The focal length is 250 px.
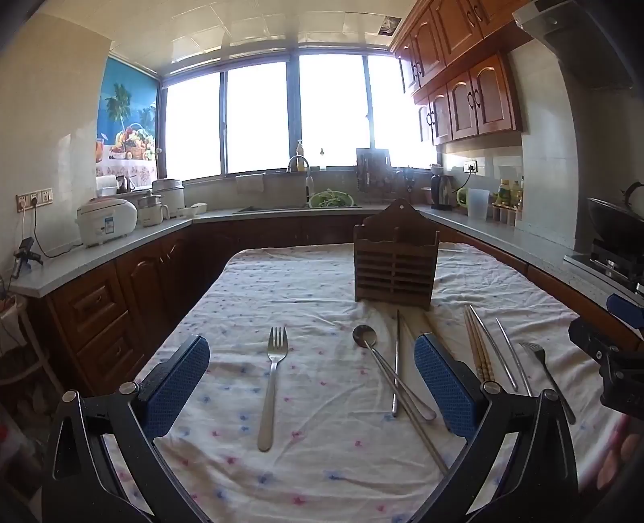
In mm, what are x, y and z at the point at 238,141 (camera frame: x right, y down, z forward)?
(-642, -1105, 1983)

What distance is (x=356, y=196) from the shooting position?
5.932ft

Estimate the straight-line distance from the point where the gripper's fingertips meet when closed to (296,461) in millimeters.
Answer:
137

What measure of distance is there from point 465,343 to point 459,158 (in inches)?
76.06

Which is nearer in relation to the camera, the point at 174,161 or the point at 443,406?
the point at 443,406

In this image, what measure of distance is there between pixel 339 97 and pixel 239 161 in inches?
42.22

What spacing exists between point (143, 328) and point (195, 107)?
204.2 centimetres

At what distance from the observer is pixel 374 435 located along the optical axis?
184 mm

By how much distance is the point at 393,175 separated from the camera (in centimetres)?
167.4

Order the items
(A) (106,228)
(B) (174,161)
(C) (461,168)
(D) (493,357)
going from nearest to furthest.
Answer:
(D) (493,357), (A) (106,228), (C) (461,168), (B) (174,161)

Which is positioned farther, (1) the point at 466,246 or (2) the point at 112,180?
(2) the point at 112,180

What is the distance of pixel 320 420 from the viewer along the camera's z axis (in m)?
0.208

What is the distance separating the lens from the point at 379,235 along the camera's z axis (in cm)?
45.5

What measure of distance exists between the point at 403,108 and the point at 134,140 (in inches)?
93.74

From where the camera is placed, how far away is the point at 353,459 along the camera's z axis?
16.0cm

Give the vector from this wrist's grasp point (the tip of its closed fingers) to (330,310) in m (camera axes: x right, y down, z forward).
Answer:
(0.036, 0.044, 0.288)

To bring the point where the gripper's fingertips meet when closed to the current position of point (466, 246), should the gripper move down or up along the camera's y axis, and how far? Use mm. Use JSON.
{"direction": "up", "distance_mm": 93}

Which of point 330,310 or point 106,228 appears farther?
point 106,228

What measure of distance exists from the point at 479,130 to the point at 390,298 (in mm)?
1195

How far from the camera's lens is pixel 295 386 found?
0.254m

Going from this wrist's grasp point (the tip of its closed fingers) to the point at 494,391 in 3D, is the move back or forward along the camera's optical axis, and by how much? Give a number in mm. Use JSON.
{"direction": "back", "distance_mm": 75}

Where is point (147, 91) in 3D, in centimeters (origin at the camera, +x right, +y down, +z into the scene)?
(-151.9, -161.2, 151.5)

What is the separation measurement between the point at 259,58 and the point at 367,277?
2.356 m

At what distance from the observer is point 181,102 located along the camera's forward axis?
5.974 ft

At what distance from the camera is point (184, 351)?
0.086m

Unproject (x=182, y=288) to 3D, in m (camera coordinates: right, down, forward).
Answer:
(-0.754, 0.143, 1.334)

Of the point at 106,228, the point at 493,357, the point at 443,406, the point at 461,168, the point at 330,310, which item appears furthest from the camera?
the point at 461,168
